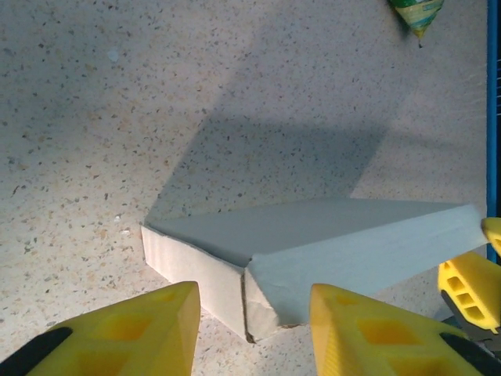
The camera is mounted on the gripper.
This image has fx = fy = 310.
Should the camera swing left or right to carry the snack bag at pixel <418, 13> away from the centre of the view? Left
Of the two sideways gaps around the snack bag at pixel <418, 13>, is the gap to the left border the larger one? Yes
